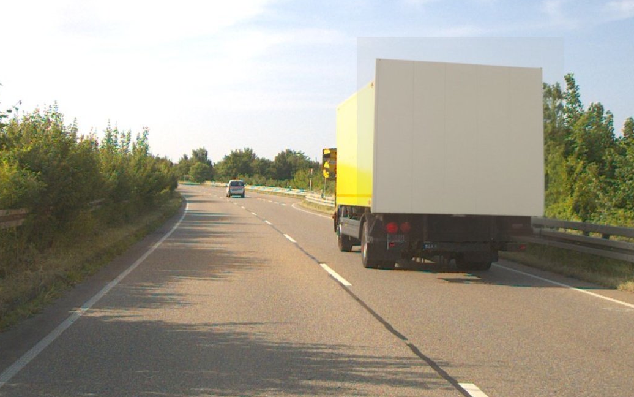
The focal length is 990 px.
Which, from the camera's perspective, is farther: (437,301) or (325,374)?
(437,301)

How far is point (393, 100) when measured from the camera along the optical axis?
15.7 meters

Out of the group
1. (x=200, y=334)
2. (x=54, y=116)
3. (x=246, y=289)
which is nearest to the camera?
(x=200, y=334)

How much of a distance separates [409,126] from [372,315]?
4261 mm

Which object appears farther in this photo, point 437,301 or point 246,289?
point 246,289

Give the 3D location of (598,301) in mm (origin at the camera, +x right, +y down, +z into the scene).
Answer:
(3948, 1372, 14266)

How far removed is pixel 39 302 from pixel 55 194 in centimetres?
593

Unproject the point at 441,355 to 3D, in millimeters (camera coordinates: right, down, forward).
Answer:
(1142, 1384, 9263)

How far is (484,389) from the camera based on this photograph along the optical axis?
306 inches

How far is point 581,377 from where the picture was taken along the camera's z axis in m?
8.37

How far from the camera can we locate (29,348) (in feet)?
30.1

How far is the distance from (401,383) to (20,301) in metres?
5.50

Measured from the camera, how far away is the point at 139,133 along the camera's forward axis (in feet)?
156

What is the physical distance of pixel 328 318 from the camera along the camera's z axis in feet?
38.3

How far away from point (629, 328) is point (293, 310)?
3920 millimetres

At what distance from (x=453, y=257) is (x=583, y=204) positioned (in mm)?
16761

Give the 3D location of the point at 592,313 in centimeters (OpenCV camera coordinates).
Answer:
(346, 138, 1274)

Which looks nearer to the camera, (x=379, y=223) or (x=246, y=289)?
(x=246, y=289)

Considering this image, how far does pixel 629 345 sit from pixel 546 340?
79 cm

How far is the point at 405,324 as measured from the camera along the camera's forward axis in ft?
36.8

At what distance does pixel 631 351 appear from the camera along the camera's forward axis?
987cm

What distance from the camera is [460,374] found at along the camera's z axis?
8.33m

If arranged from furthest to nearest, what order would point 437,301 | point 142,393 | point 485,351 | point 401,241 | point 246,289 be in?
point 401,241 → point 246,289 → point 437,301 → point 485,351 → point 142,393
